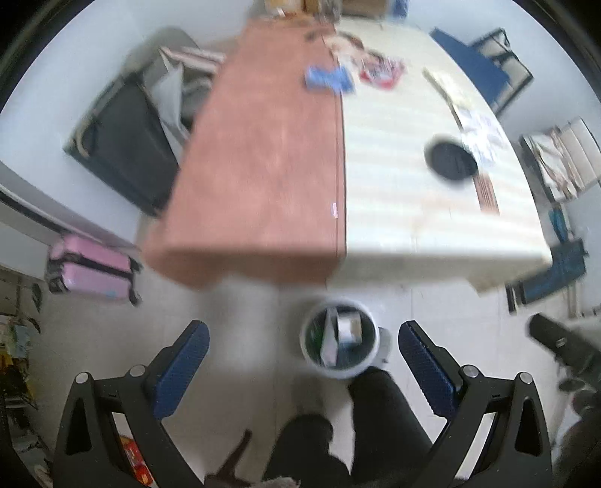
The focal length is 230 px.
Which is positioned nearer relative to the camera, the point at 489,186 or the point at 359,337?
the point at 489,186

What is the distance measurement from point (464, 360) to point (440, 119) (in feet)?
3.487

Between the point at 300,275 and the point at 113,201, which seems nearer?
the point at 300,275

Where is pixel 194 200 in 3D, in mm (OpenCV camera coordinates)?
(-163, -83, 312)

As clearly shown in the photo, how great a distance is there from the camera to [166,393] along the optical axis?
62 millimetres

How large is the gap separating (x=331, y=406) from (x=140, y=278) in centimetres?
113.2

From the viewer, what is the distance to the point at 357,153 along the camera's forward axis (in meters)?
0.322

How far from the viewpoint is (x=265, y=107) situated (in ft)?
1.190

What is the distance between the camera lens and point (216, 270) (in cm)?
43.4

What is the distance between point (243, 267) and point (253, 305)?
23.60 inches

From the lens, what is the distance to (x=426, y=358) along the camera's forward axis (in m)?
0.078

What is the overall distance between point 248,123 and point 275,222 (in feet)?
0.674

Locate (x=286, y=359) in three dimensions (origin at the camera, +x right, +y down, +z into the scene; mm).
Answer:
(-70, 434, 893)

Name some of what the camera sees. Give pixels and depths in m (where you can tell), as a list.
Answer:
- red wrapper (379, 71): 0.399 m
- black case (124, 139): 0.668 m
- blue packet (326, 78): 0.370 m
- black round lid (449, 161): 0.306 m
- pink suitcase (93, 266)
- white round trash bin (313, 360): 0.672 m

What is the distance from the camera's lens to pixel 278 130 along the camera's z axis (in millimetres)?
342

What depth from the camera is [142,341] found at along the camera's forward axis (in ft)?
3.004

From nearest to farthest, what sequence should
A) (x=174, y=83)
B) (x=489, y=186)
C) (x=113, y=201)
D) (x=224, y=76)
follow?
(x=489, y=186) → (x=224, y=76) → (x=174, y=83) → (x=113, y=201)

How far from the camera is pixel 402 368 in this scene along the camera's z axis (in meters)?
0.854
